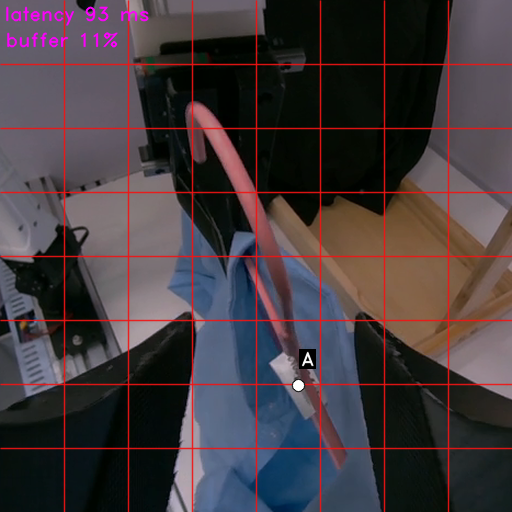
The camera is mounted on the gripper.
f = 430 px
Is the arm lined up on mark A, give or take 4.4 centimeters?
No.
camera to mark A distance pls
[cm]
~19.9 centimeters.
